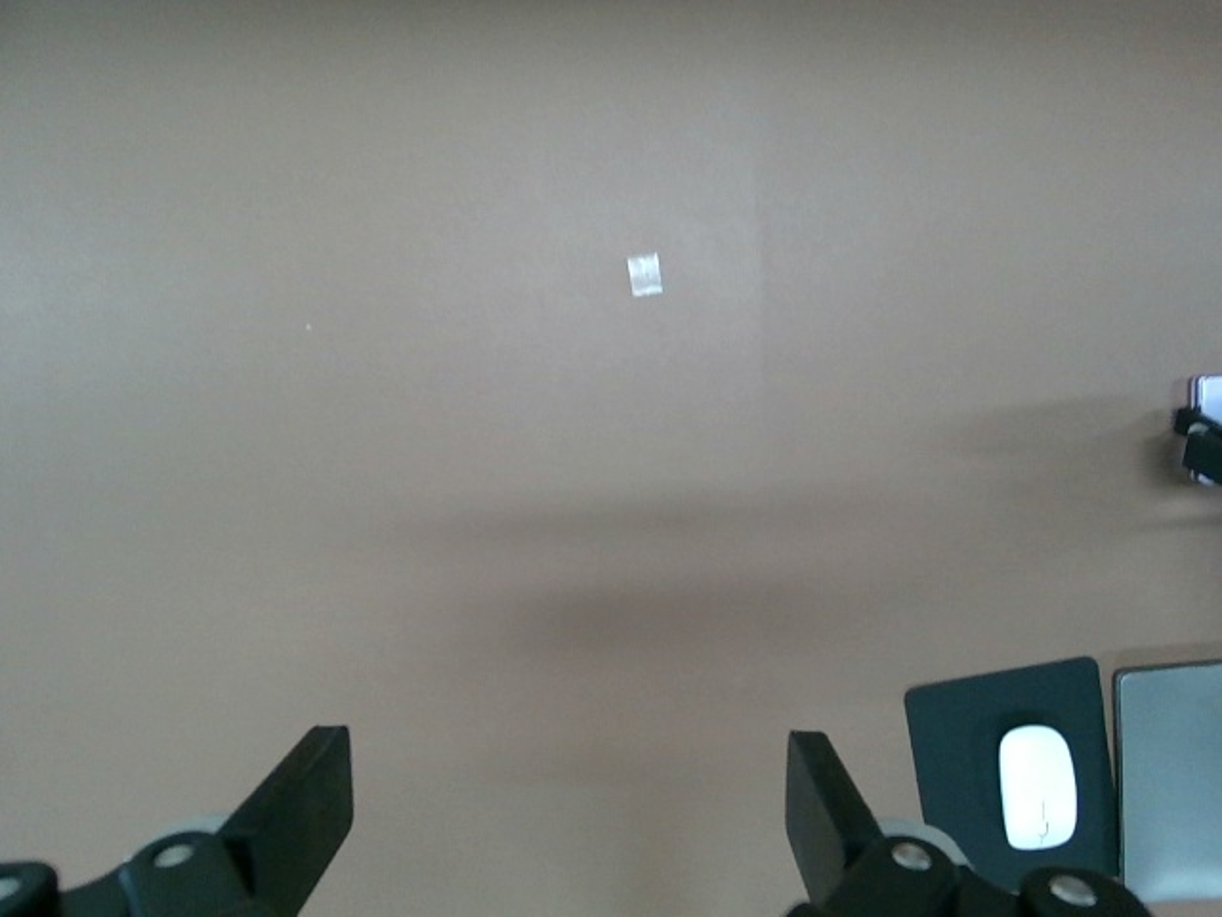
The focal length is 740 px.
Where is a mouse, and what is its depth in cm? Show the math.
Pixel: (1037, 788)
Opposite edges: (1002, 790), (1076, 784)
Apparent size = √((1076 − 1002)² + (790 − 784)²) = 74 px
True size ≈ 6.1 cm
Distance = focal length × true size ÷ apparent size = 740 × 6.1 ÷ 74 = 61.0 cm
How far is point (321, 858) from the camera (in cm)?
13.5
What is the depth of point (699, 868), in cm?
66.6
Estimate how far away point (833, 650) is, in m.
0.626
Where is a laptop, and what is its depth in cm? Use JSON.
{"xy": [1167, 763], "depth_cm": 61.9}
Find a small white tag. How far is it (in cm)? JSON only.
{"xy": [644, 276], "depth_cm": 58.5}
